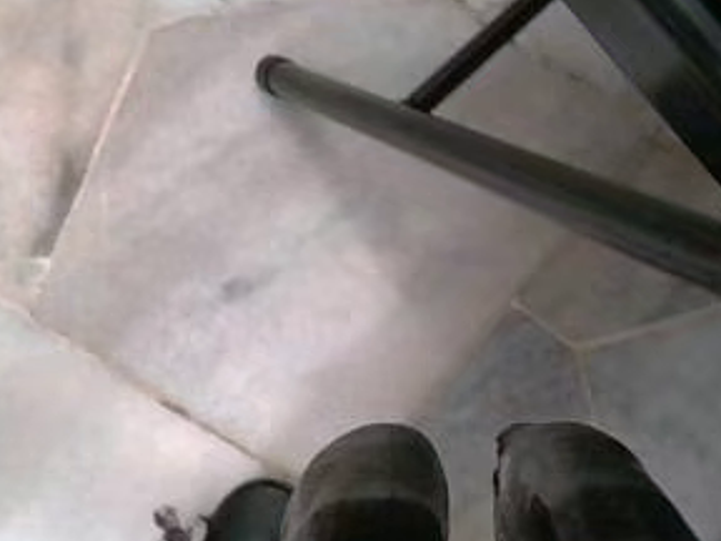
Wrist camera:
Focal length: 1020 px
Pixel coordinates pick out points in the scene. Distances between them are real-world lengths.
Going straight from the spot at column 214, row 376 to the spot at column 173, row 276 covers 6.8 cm.
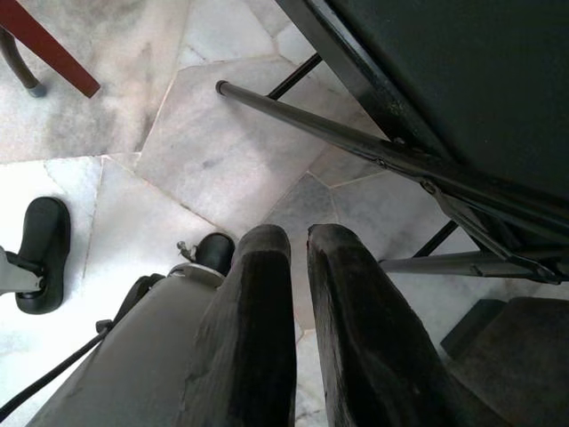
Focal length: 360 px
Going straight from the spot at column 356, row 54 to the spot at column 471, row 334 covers 58.7 cm.
